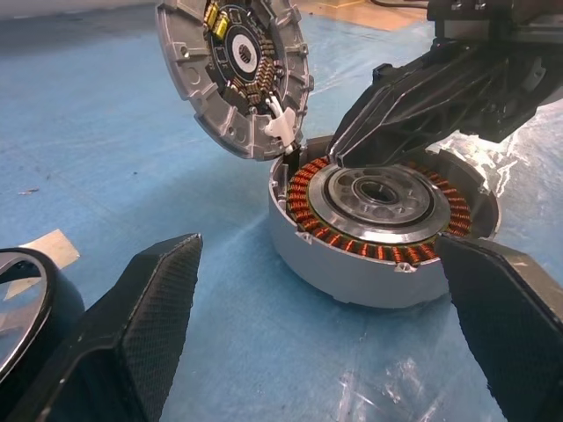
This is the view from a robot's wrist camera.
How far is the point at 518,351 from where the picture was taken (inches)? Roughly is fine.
About 3 in from the camera.

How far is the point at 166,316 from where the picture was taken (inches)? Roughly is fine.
About 3 in from the camera.

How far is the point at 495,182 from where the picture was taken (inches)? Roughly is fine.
About 9 in from the camera.

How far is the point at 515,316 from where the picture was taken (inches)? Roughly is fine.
About 3 in from the camera.

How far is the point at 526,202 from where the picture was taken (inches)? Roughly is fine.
About 8 in from the camera.

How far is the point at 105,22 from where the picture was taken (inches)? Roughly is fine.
About 18 in from the camera.

